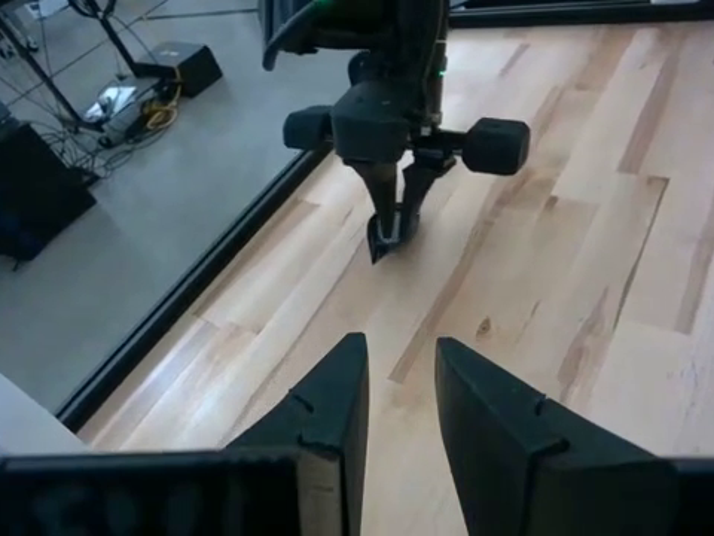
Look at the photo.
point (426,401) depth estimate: 0.339m.
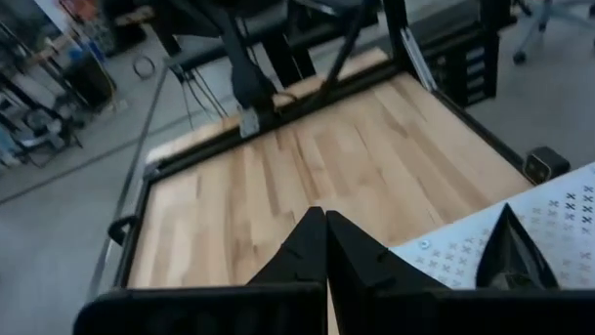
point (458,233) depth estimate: 0.289m.
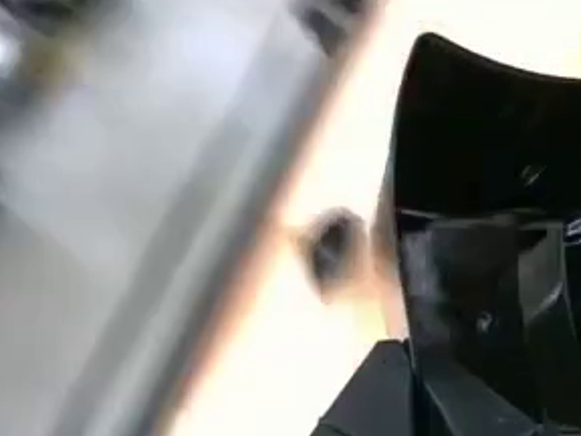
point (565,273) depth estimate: 0.147m.
